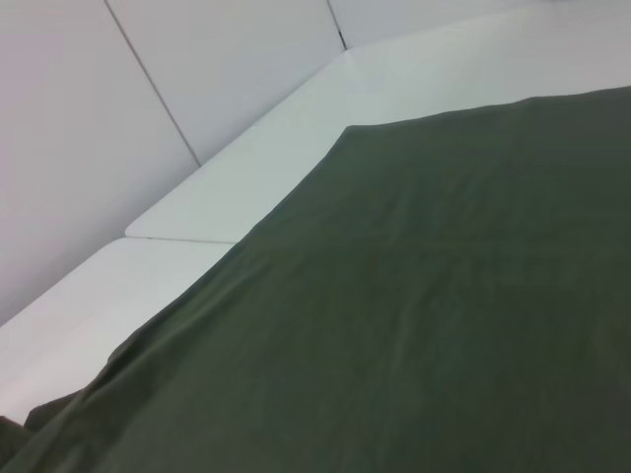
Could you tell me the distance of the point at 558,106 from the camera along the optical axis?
0.590 m

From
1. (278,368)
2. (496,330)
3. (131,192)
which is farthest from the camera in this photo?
(131,192)

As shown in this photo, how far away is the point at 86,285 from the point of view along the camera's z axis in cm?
72.1

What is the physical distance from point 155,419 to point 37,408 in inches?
5.76

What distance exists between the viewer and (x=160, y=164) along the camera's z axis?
89.9 centimetres

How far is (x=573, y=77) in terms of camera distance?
2.066ft

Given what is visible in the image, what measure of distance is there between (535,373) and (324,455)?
129 mm

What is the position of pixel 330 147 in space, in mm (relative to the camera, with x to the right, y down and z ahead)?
(12, -115, 755)

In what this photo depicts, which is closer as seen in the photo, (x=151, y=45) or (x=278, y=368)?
(x=278, y=368)

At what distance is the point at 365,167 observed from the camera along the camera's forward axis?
66.4cm

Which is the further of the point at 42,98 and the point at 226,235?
the point at 42,98

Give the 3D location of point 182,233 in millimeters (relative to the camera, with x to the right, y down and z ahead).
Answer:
(-169, -6, 732)

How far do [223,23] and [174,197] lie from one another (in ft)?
0.965

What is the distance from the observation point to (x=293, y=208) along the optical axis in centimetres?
65.4

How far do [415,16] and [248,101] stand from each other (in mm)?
306

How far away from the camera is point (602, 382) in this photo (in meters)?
0.315

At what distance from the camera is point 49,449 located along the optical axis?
1.505 feet

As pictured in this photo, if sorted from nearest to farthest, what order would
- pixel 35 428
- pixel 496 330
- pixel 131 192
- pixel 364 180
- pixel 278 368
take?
1. pixel 496 330
2. pixel 278 368
3. pixel 35 428
4. pixel 364 180
5. pixel 131 192

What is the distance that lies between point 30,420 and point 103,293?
19.3 cm

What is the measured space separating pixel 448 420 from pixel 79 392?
0.328 metres

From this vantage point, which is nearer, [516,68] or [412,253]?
[412,253]

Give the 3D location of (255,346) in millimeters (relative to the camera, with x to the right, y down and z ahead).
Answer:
(-51, 85, 468)

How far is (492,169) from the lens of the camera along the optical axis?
543 millimetres
